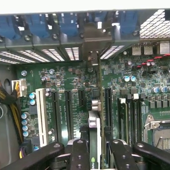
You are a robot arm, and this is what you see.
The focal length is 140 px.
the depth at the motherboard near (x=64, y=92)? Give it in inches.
8.3 in

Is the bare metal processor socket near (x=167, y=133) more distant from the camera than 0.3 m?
No

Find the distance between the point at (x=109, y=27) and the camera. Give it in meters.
0.106 m

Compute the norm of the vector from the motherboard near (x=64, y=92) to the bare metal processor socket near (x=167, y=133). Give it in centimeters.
17.9 cm

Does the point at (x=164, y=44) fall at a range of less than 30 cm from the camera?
Yes

